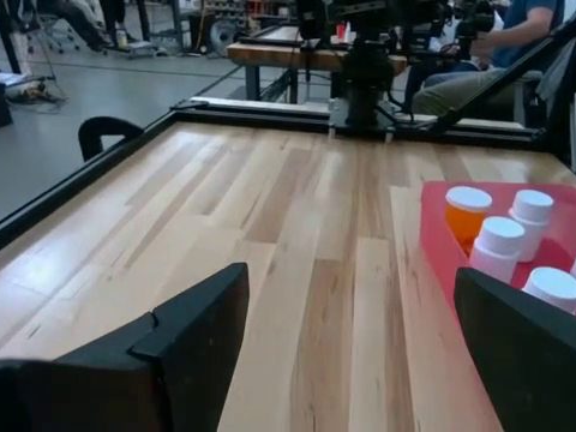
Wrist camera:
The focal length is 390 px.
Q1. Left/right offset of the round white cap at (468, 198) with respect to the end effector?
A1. The side offset from the fingertips to the round white cap at (468, 198) works out to 13.8 cm right.

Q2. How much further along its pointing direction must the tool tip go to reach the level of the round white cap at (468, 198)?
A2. Projected onto the approach axis, the distance from the fingertips to the round white cap at (468, 198) comes to 28.7 cm.

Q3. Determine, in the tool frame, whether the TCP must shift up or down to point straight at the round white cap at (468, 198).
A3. To aim directly at the round white cap at (468, 198), the end effector must shift, in its own frame, down.

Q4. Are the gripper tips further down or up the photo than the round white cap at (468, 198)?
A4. The gripper tips are further down in the photo.

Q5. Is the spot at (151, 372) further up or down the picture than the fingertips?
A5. The spot at (151, 372) is further down in the picture.

